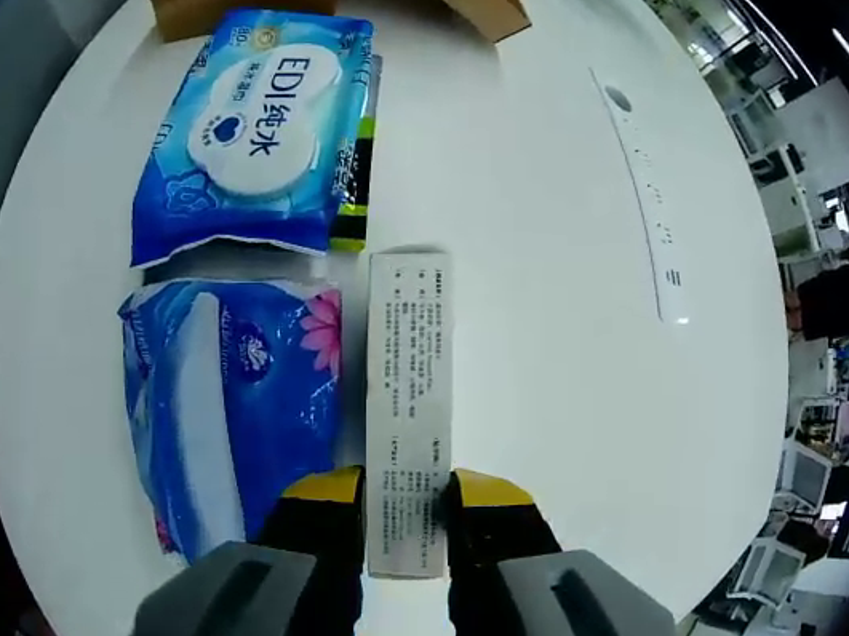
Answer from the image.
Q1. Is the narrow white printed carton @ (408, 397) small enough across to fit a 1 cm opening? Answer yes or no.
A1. No.

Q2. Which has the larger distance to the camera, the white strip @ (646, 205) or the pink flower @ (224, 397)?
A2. The white strip.

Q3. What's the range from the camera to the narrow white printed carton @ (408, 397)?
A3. 11 cm.

